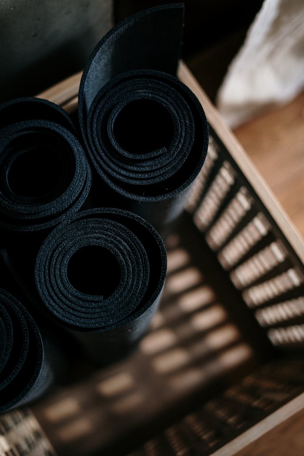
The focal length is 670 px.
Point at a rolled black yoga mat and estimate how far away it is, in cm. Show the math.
Pixel: (142, 116)
Endpoints: (136, 14), (156, 228)
Span in the image = √((156 − 136)² + (228 − 14)²) = 215 px
Real span ≈ 19.0 cm
Distance = focal length × real span ÷ span in the image = 670 × 19.0 ÷ 215 = 59.2 cm
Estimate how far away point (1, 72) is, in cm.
65.4
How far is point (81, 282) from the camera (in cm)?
65.9
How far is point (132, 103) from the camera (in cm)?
60.6
